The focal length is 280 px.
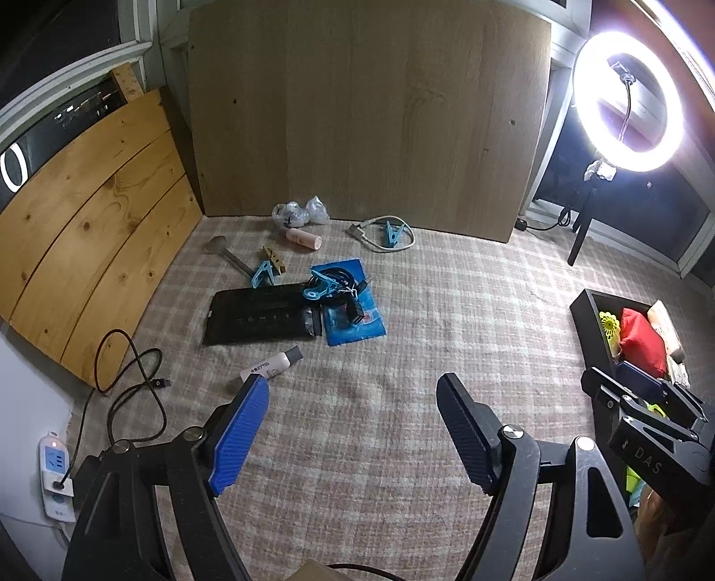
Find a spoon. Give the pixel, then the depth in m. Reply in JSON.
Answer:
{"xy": [228, 255], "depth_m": 0.368}

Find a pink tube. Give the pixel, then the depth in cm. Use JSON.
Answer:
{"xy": [304, 239], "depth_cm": 36.8}

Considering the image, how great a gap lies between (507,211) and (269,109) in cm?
38.1

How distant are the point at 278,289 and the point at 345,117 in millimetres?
240

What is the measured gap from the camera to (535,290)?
0.35 meters

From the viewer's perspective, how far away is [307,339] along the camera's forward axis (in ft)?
0.98

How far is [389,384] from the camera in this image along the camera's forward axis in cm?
27.2

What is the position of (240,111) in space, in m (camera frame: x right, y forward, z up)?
(-0.157, 0.298, 0.260)

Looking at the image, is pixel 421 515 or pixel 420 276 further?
pixel 420 276

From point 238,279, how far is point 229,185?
0.528 ft

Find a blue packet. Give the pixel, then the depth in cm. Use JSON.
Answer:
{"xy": [340, 332], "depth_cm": 30.2}

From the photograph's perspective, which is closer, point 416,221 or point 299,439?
point 299,439

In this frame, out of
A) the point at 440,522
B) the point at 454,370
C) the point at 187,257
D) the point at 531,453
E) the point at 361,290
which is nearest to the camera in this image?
the point at 531,453

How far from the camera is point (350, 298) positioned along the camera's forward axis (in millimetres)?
307

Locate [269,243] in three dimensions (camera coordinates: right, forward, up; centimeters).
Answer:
(-12.2, 38.7, 7.7)

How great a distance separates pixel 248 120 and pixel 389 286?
1.002ft

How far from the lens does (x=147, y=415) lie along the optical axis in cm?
23.0

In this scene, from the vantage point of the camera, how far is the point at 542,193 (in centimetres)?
44.7

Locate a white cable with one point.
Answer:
[367, 238]

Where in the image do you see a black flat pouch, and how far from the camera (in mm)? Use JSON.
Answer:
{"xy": [259, 317], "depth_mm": 304}

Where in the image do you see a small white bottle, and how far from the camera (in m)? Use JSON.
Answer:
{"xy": [273, 364], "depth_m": 0.268}

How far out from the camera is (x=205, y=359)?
0.915 feet

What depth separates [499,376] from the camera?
0.27 metres
